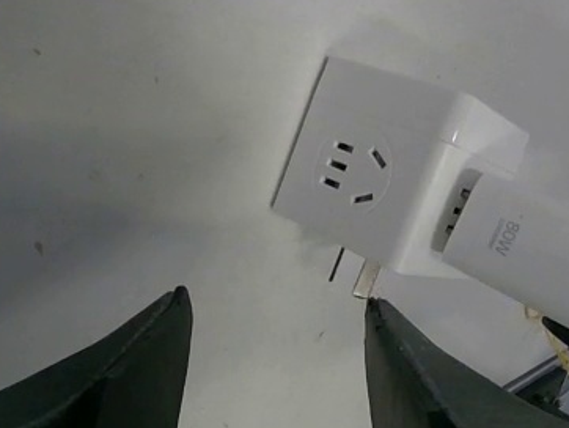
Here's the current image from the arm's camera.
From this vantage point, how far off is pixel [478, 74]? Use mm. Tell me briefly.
297 millimetres or so.
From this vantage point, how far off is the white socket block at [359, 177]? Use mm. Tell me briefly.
199 millimetres or so.
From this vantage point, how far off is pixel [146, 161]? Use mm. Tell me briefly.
180 millimetres or so.
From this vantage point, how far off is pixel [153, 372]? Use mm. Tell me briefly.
113 millimetres or so.
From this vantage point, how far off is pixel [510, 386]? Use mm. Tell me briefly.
534 millimetres or so.
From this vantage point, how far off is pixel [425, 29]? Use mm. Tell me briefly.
253 millimetres or so.
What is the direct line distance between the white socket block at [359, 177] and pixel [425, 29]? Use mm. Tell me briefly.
About 90 millimetres apart.
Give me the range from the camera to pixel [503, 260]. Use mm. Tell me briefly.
Looks like 177 millimetres.
